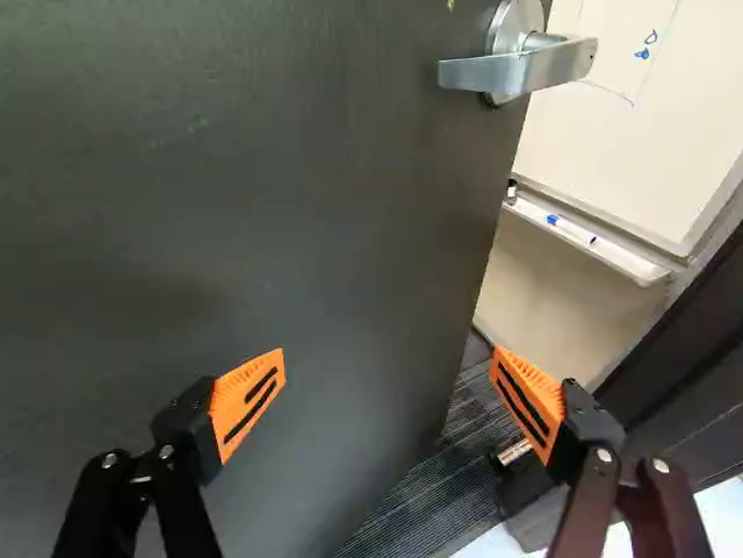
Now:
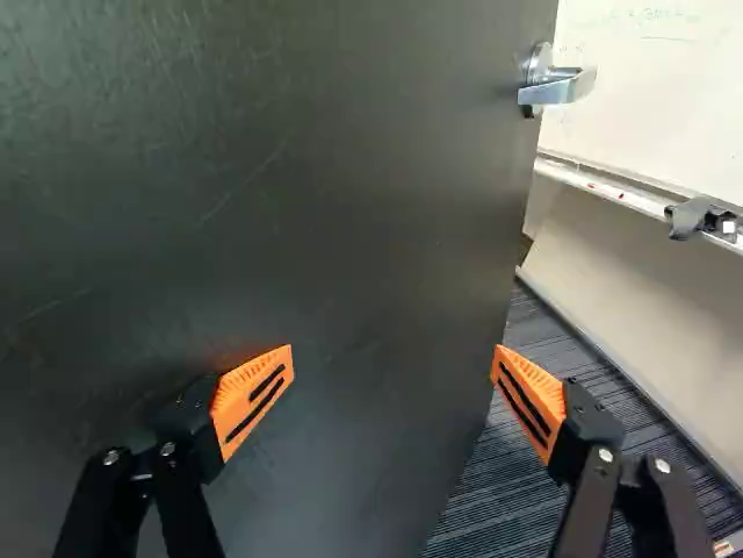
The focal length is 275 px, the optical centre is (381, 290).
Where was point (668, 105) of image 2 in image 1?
hidden
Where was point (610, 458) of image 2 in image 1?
on the gripper
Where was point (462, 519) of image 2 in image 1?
hidden
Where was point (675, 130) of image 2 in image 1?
hidden
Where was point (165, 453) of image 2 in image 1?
on the gripper
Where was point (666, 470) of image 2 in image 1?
on the gripper
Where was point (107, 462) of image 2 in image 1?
on the gripper
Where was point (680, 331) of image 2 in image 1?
[503, 281]
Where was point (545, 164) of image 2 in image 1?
hidden
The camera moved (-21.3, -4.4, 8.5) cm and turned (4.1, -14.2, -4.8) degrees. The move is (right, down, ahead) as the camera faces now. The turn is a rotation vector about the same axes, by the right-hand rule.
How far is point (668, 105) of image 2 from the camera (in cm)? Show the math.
In image 1: hidden, so can't triangulate
Depth by eye ≈ 64.5 cm
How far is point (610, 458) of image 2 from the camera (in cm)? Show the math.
In image 1: it moves with the camera, so can't triangulate
Depth by eye ≈ 9.9 cm
